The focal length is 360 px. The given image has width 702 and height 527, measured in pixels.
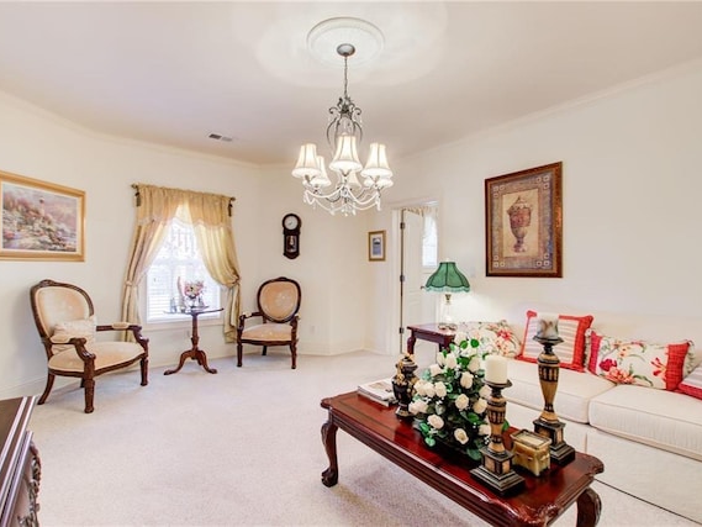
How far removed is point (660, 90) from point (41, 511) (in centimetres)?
474

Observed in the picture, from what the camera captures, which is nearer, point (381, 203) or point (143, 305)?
point (143, 305)

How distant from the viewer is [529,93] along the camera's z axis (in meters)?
3.06

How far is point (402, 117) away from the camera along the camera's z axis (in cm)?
352

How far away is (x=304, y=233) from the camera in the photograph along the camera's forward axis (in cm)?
514

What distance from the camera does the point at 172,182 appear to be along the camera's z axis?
14.7 feet

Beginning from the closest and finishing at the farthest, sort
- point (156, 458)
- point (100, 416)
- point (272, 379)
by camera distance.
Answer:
point (156, 458) → point (100, 416) → point (272, 379)

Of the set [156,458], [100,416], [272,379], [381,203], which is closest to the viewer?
[156,458]

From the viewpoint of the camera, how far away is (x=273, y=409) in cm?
313

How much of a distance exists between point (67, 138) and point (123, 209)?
858 millimetres

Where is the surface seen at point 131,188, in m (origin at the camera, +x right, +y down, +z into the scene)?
(-2.57, -0.88, 4.19)

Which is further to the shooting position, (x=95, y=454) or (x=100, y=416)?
(x=100, y=416)

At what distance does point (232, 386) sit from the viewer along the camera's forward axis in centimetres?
368

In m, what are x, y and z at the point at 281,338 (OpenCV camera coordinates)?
(-0.84, 0.91, 4.38)

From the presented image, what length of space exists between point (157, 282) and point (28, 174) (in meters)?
1.65

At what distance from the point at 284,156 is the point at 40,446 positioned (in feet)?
12.3

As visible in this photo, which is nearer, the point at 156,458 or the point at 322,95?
the point at 156,458

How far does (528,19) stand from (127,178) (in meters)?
4.17

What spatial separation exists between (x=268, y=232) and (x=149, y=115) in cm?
216

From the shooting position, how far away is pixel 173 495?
197cm

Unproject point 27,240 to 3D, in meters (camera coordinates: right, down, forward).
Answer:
(-3.03, -0.22, 3.32)

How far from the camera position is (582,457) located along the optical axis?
1.57 metres

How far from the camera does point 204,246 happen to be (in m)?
4.67
